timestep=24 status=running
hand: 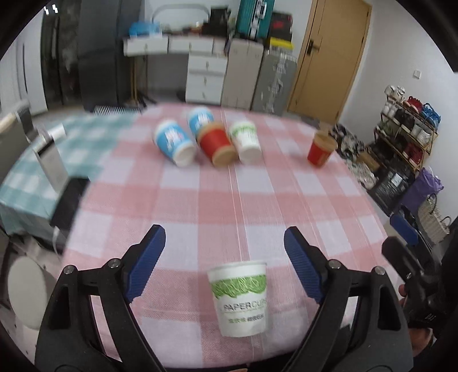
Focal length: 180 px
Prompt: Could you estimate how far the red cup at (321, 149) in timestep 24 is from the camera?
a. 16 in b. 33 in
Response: a

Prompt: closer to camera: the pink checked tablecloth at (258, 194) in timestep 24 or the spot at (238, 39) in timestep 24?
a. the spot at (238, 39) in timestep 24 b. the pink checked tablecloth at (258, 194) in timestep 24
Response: b

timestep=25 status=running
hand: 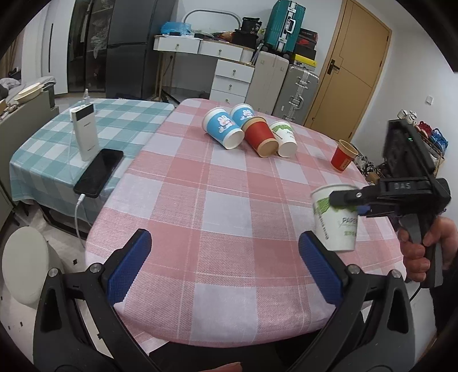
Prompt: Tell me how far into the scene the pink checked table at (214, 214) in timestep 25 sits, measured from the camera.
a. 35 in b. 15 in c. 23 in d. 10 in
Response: d

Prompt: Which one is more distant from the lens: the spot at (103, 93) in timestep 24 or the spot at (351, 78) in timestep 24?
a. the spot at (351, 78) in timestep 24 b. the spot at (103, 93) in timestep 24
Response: a

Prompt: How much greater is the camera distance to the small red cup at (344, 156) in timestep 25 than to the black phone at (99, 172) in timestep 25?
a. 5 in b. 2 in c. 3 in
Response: c

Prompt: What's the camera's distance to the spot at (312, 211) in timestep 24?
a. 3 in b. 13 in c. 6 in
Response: b

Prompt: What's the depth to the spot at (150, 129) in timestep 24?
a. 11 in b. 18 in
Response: b

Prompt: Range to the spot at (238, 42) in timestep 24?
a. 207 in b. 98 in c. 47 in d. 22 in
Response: c

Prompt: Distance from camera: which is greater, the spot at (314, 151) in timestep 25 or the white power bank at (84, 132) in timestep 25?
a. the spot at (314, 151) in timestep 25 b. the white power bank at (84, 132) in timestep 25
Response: a

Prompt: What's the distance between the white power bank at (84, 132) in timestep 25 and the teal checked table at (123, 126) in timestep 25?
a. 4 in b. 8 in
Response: b

